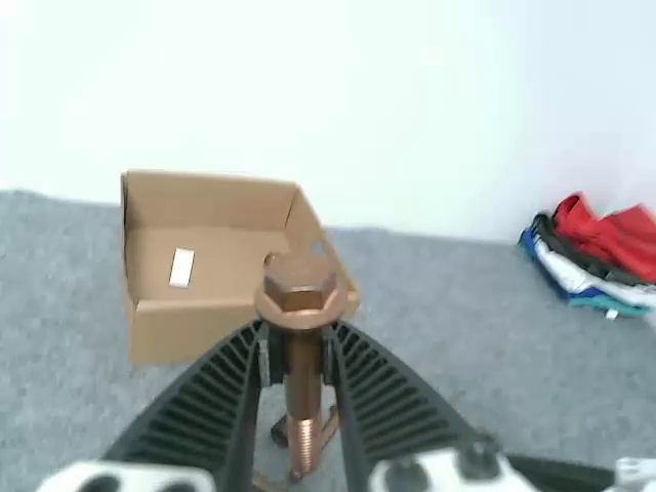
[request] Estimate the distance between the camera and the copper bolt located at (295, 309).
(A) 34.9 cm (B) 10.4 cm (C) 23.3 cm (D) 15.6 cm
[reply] B
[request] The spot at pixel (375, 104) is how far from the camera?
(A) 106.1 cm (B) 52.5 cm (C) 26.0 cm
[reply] B
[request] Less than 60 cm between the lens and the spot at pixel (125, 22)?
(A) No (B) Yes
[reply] B
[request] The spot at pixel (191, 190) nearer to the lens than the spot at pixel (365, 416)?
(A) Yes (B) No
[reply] B
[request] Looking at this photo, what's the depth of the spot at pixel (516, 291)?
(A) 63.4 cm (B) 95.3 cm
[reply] A
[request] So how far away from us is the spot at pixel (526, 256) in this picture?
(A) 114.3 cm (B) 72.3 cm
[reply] B
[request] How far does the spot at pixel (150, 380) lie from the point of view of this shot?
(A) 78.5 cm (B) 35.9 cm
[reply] B
